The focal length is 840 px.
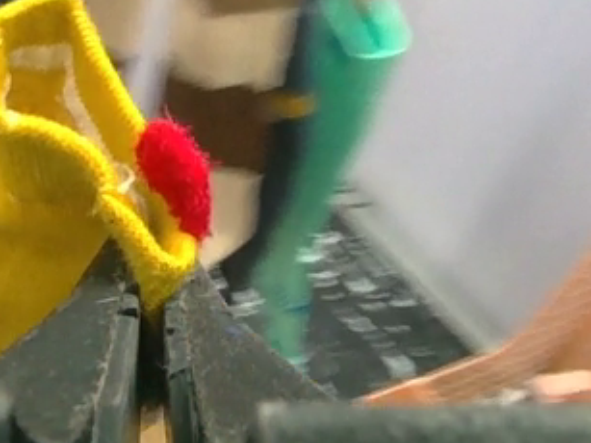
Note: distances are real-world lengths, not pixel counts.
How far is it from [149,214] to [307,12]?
343 millimetres

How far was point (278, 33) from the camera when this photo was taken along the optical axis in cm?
43.1

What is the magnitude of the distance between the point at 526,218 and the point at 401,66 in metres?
0.24

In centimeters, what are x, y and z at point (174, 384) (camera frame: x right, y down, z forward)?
(-1.2, 1.6, 8.5)

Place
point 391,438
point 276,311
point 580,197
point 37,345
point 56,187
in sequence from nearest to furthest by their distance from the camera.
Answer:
point 391,438, point 37,345, point 56,187, point 276,311, point 580,197

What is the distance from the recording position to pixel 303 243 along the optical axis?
1.948 ft

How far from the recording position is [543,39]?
0.90 meters

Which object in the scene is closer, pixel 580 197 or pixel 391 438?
pixel 391 438

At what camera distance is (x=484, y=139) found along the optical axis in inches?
38.23

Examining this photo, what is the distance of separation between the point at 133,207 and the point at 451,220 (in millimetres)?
926

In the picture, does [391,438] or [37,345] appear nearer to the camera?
[391,438]

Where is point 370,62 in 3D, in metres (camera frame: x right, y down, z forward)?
(0.042, -0.092, 0.488)

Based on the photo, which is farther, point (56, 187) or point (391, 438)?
point (56, 187)

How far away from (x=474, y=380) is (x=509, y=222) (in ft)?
0.79

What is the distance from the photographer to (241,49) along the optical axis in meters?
0.43

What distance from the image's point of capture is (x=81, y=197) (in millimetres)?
122

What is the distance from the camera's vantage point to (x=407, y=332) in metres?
0.89

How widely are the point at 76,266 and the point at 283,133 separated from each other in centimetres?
35.4

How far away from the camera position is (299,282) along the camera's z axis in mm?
628

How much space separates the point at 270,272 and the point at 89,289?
0.49 metres

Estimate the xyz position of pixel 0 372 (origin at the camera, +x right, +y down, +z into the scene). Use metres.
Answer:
(-0.030, 0.016, 0.083)

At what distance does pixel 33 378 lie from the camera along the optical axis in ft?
0.27

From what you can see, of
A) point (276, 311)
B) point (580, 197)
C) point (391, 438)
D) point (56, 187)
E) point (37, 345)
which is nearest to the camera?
point (391, 438)
